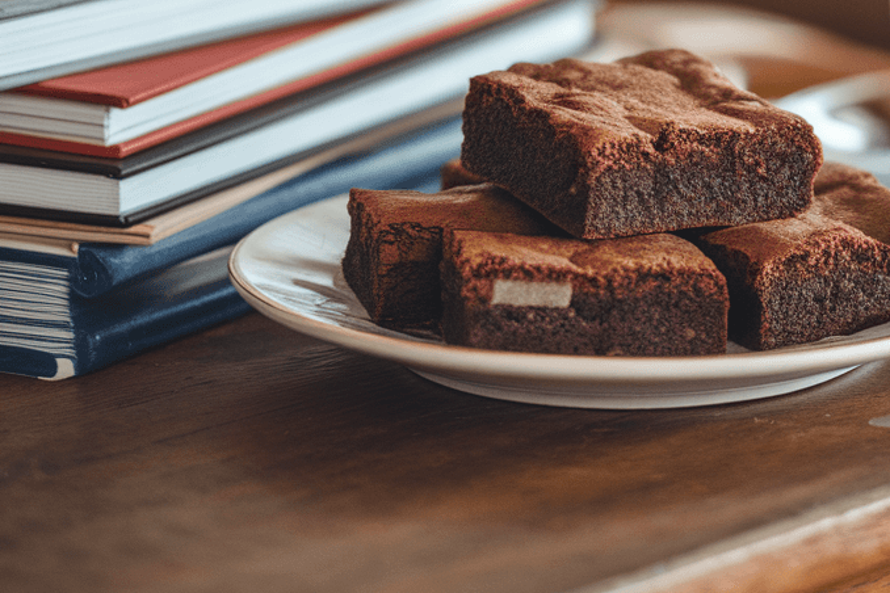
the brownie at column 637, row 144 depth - 470 millimeters.
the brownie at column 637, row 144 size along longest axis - 75 millimeters.
